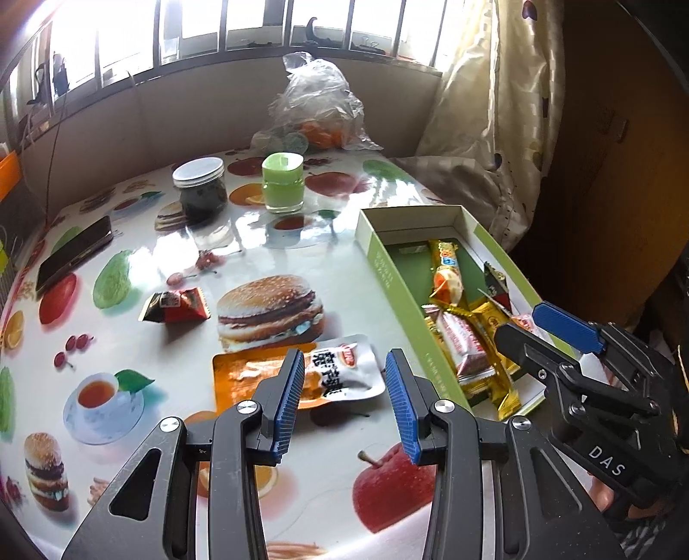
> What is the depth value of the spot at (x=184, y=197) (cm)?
Roughly 27.9 cm.
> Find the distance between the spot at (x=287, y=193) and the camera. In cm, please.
Depth: 29.8 cm.
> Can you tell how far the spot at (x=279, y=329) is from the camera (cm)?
Close to 21.3 cm.
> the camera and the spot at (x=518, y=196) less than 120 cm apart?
Yes
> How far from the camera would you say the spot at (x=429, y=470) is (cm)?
About 14.9 cm.
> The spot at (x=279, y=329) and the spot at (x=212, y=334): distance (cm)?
I'd say 5.8 cm.
